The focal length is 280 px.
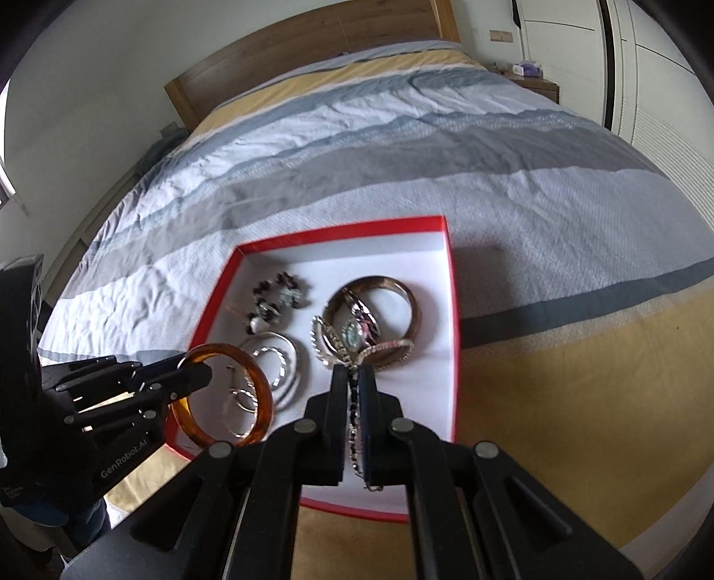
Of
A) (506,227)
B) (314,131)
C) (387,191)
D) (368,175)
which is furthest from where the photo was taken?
(314,131)

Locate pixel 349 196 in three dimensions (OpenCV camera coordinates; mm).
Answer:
(-4, -119, 299)

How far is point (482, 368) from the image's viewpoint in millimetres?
160

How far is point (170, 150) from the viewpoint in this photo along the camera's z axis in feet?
4.401

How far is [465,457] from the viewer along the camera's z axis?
0.224 feet

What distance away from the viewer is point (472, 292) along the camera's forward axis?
19.3cm

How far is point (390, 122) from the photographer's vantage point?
440 millimetres

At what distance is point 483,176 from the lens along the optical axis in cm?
26.7

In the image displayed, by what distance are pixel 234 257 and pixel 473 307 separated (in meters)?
0.225

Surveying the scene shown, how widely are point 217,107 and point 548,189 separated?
1.591 m

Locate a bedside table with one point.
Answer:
(535, 80)

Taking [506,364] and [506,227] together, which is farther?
[506,227]

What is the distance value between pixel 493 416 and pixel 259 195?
408mm

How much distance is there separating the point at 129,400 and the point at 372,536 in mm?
156

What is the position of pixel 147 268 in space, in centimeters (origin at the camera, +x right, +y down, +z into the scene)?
(-35.7, -5.5, 37.7)

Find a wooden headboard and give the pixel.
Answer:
[290,48]

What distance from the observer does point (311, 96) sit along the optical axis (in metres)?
0.848

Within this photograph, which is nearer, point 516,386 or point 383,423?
point 383,423

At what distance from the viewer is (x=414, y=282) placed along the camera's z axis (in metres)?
0.214
